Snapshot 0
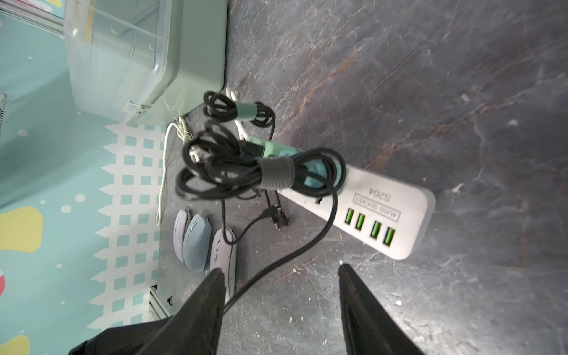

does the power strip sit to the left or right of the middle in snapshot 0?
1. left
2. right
2

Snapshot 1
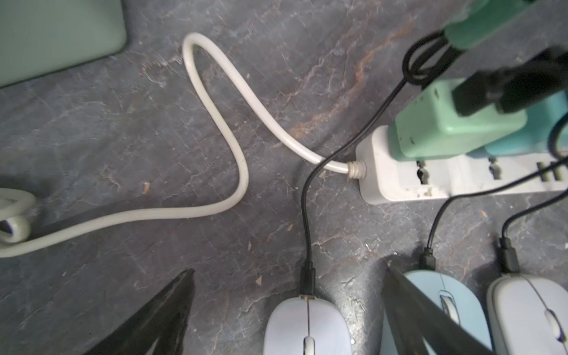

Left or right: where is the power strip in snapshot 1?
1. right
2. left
1

